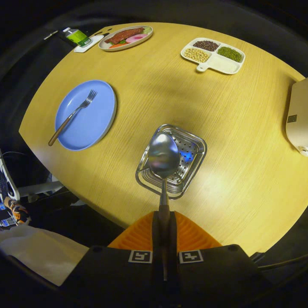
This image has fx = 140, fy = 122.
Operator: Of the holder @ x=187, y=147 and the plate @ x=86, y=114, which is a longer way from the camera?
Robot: The plate
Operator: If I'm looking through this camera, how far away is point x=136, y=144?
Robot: 29.5 cm
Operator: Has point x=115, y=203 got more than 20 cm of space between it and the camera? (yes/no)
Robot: Yes
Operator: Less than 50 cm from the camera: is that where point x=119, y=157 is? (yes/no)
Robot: Yes
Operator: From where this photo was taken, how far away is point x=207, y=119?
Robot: 26.1 cm
